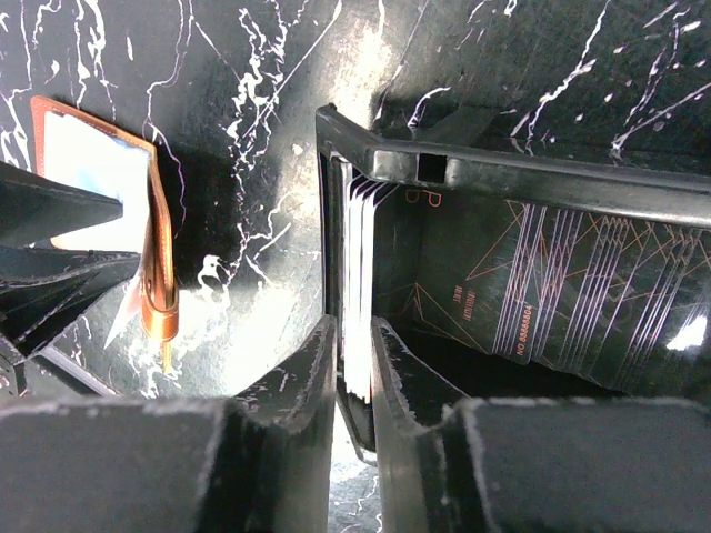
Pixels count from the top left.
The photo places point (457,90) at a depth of 7 inches.
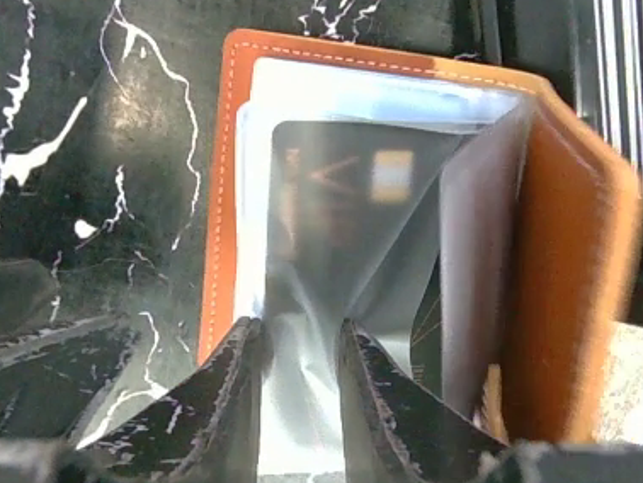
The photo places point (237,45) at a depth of 7 inches.
